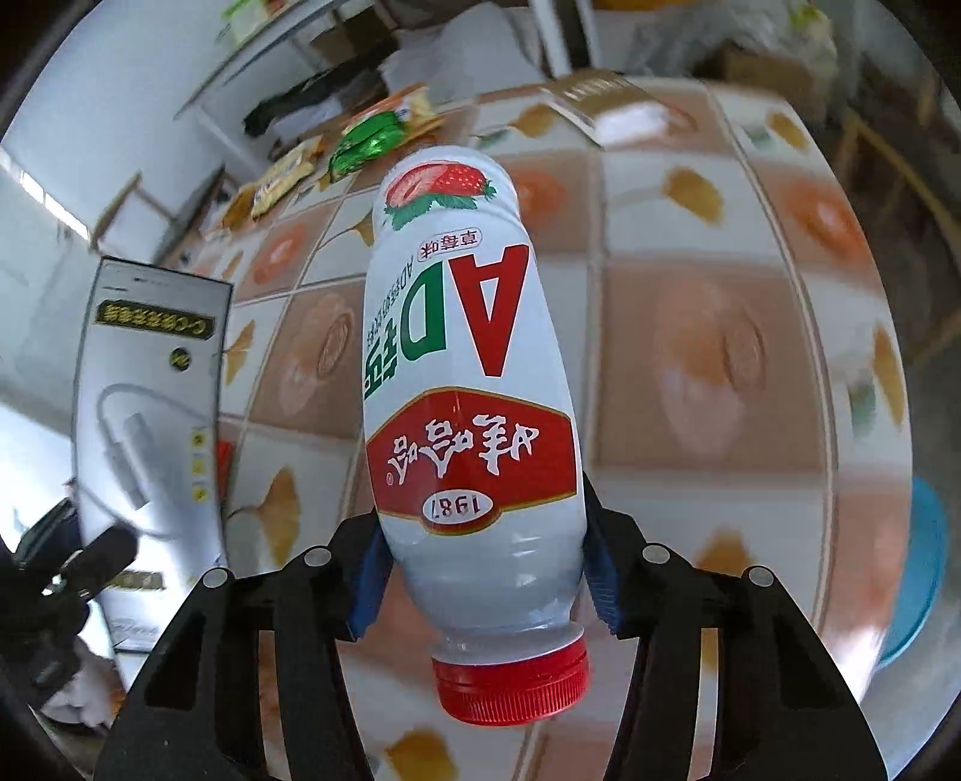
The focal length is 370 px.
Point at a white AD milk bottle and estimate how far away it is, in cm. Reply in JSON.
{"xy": [469, 385], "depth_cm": 8.9}
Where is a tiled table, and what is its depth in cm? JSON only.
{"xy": [709, 373], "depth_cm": 13.3}
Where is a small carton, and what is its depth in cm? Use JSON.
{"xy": [625, 115], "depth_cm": 17.6}
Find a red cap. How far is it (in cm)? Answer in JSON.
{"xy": [511, 685], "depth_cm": 6.8}
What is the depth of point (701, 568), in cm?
10.9
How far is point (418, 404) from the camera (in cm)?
9.1
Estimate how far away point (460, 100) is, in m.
0.278
